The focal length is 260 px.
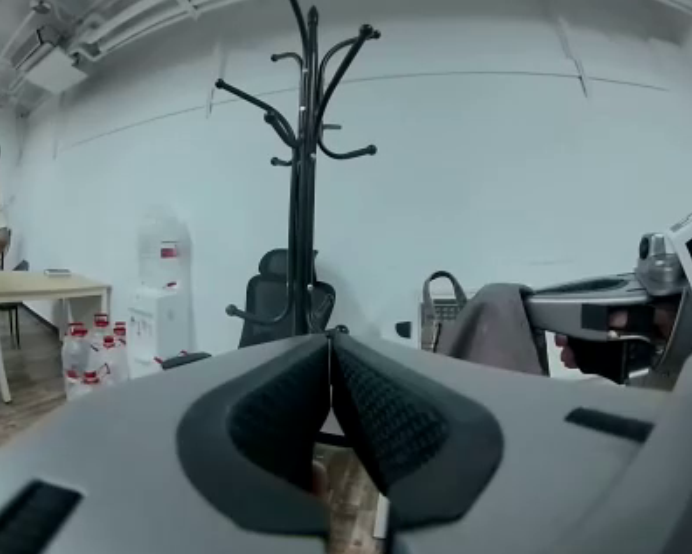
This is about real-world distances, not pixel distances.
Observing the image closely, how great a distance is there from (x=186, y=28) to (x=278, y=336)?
9.252 feet

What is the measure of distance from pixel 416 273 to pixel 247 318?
1046 mm

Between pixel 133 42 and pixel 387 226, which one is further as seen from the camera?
pixel 133 42

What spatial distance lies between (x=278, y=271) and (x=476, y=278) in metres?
1.024

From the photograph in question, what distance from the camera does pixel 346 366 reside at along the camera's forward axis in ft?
0.362

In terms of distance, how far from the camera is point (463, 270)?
1.340m

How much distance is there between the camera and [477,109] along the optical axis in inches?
48.07

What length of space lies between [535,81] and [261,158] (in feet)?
5.915

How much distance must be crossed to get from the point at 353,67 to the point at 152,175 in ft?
5.661

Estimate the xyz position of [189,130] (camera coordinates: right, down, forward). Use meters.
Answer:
(-1.179, -1.044, 1.564)

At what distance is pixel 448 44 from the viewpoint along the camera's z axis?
3.919ft

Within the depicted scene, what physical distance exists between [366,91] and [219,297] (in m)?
1.596

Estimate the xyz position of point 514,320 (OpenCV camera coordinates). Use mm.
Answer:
(127, 38, 189)

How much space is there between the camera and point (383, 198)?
1375 millimetres

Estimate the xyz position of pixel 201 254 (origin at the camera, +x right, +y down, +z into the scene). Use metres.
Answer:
(-0.954, -0.117, 1.622)

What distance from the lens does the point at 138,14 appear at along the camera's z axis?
1.020 meters

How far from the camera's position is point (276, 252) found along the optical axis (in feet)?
4.522

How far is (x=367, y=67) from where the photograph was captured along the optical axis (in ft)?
4.268

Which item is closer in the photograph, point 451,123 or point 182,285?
point 451,123

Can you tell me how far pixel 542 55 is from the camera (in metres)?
1.086
